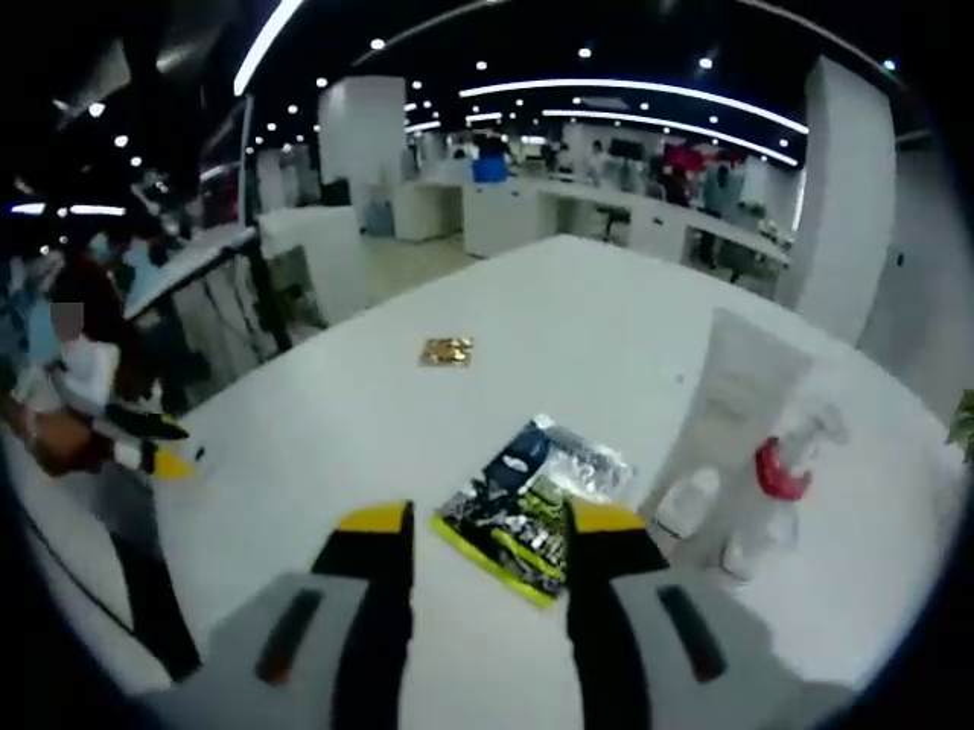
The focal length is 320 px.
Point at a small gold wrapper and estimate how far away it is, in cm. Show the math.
Location: (442, 350)
Edges: (422, 352), (471, 352)
Span in the image = 471 - 422 = 49 px
True span: about 6.6 cm
Distance from the camera = focal length * true span / span in the image = 320 * 6.6 / 49 = 43.1 cm
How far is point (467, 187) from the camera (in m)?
2.636
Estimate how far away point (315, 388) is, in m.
0.365
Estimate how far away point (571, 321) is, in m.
0.498
